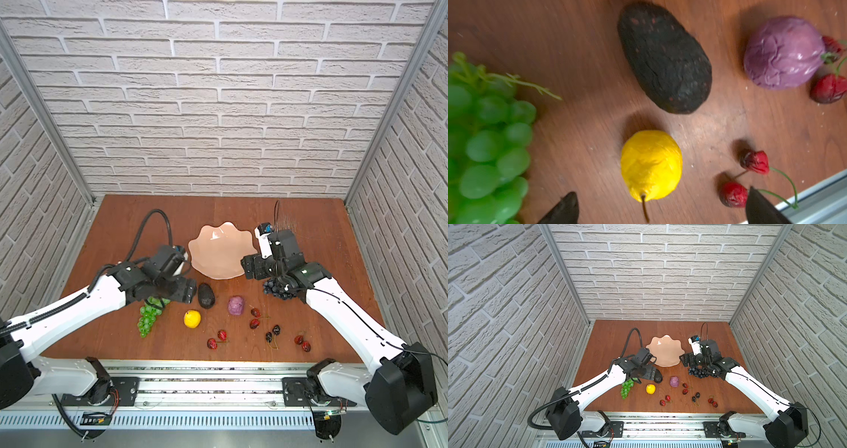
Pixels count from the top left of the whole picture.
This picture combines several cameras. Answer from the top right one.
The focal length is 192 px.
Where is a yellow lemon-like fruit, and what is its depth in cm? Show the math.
Location: (650, 164)
Opposite edges: (623, 177), (681, 151)
Span in the image = sqrt((681 - 623)**2 + (177 - 151)**2) = 64 px
True span ~ 5.0 cm
Distance = focal length * true span / span in the image = 192 * 5.0 / 64 = 15.0 cm
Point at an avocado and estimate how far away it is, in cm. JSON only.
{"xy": [663, 58], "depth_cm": 13.0}
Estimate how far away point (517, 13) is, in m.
0.16
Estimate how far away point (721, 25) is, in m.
0.19
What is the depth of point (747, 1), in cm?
19.2
